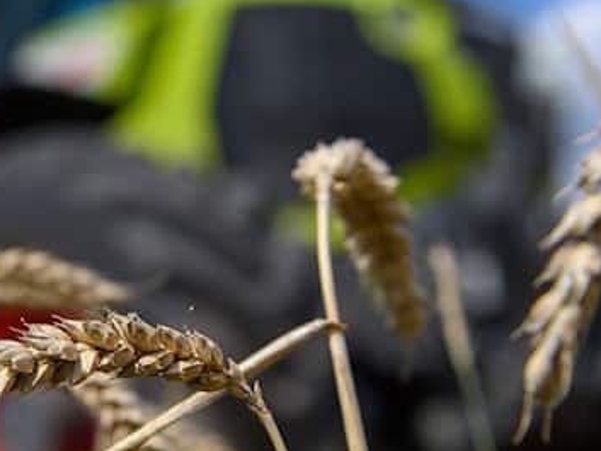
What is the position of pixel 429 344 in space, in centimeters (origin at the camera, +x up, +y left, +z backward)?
(-20, -21, -220)

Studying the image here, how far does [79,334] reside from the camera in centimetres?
40

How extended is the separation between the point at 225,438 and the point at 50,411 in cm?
50

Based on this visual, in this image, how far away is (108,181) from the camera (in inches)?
94.1

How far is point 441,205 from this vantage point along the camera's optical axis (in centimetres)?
243

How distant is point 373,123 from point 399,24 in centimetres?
35

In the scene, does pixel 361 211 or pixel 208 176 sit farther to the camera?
pixel 208 176

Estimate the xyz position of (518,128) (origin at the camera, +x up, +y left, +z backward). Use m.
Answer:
(0.21, -0.47, -2.96)

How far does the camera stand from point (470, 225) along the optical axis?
2.36 m

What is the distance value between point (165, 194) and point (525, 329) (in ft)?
6.38

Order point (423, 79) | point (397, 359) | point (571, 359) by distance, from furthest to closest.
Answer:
point (423, 79)
point (397, 359)
point (571, 359)

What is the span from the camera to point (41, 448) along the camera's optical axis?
2418 millimetres

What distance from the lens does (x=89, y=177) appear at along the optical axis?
2.42m

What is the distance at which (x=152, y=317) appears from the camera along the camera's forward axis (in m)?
2.12

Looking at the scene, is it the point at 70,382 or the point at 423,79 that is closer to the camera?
the point at 70,382

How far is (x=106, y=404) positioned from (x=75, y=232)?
1770 mm

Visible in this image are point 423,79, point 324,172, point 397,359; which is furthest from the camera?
point 423,79

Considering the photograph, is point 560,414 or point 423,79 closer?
point 560,414

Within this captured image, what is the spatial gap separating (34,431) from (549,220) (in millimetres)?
1016

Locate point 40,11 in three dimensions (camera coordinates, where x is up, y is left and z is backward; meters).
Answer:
(0.59, 0.71, -3.57)

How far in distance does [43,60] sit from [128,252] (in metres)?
1.12

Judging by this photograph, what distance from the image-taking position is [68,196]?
2398 mm

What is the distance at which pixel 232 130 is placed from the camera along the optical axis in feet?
8.71
